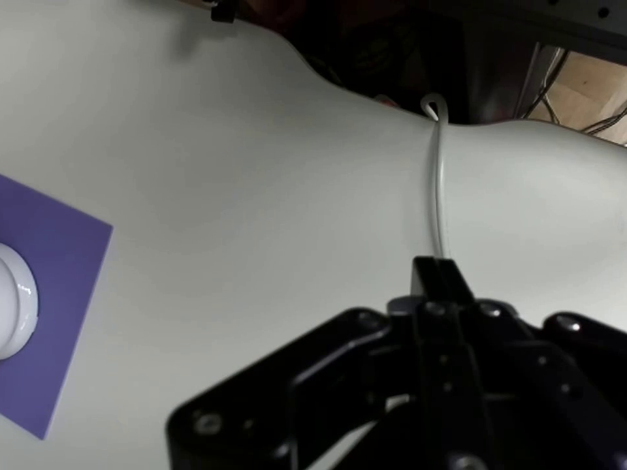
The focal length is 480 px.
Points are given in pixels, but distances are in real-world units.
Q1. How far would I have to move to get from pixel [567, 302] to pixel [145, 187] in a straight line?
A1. It's about 42.2 cm.

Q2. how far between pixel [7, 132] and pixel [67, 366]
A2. I get 27.4 cm.

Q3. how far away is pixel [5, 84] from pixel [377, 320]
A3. The distance is about 61.5 cm.

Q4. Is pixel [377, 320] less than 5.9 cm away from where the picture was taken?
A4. No

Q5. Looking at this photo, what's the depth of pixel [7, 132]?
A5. It's roughly 57.5 cm from the lens.

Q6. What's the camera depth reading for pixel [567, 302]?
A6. I'd say 38.7 cm.

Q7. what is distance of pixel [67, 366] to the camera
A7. 55.3 cm or so.

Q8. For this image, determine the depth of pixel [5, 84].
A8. 57.5 cm, roughly.

